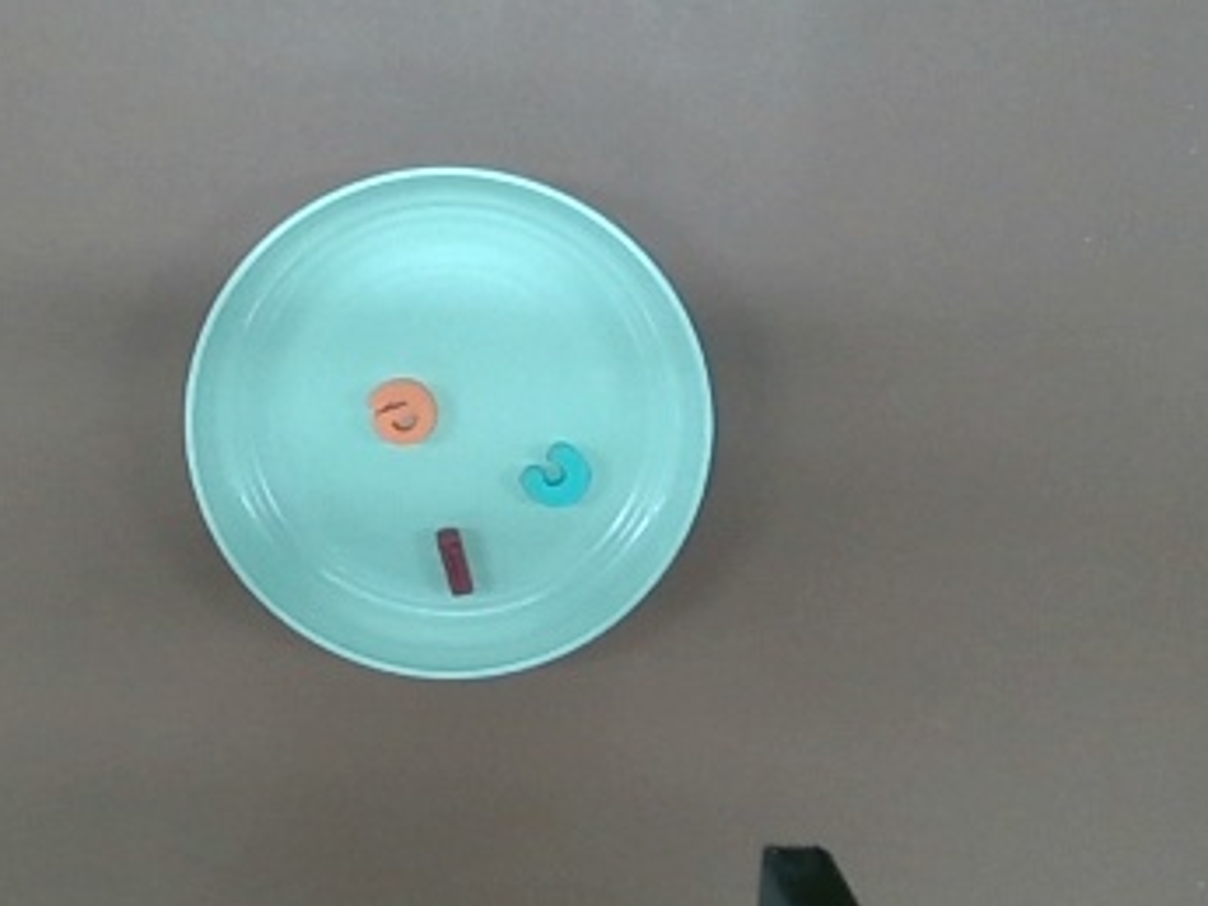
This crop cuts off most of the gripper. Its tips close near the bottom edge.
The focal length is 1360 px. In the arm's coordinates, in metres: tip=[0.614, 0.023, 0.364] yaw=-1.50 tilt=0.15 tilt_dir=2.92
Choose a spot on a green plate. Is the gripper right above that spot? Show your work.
Green plate: pixel (463, 281)
Spot straight below the gripper: (461, 311)
Error right in the image: about 0.002 m
Error up in the image: about 0.012 m
Image right, in the arm's axes = (cos(yaw), sin(yaw)) = (cos(-1.50), sin(-1.50)) = (0.071, -0.997)
Image up, in the arm's axes = (-sin(yaw), cos(yaw)) = (0.997, 0.071)
Move = error right * image right + error up * image up = 0.002 * (0.071, -0.997) + 0.012 * (0.997, 0.071) = (0.012, -0.001) m
New position = tip + move = (0.614, 0.023) + (0.012, -0.001) = (0.626, 0.022) m
Length of the move = sqrt(0.012^2 + (-0.001)^2) = 0.012 m
Lined up (within 0.02 m)? 0.012 < 0.02, so yes
